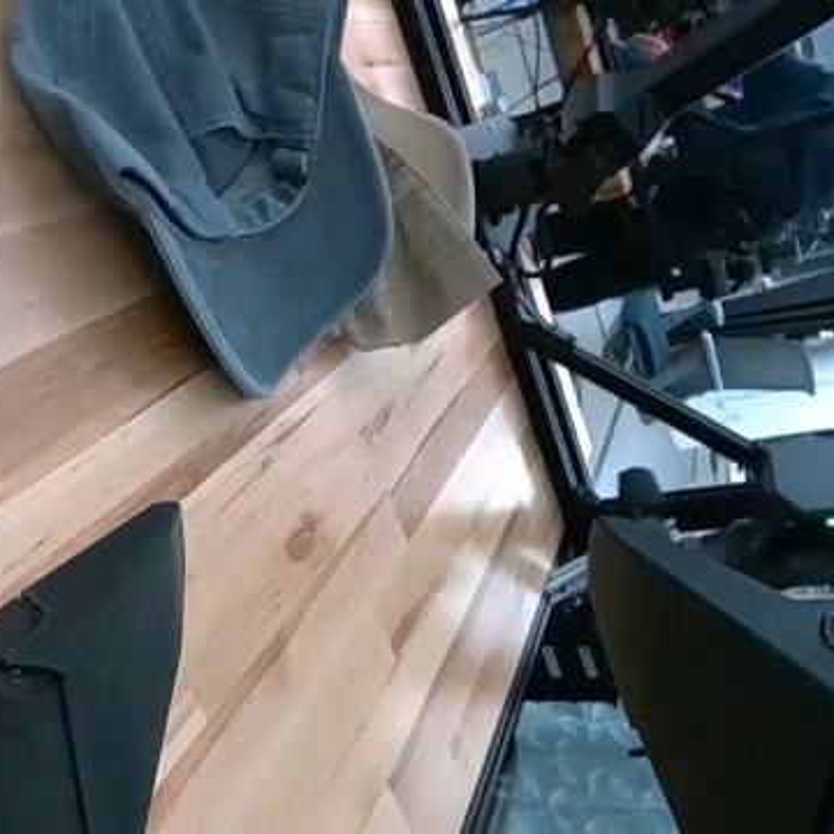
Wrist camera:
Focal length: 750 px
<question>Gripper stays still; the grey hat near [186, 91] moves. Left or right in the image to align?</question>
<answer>right</answer>
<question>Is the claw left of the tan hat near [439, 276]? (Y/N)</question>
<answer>Y</answer>
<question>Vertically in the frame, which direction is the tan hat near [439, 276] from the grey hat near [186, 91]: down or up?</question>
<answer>down</answer>
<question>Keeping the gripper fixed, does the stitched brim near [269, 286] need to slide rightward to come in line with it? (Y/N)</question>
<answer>Y</answer>
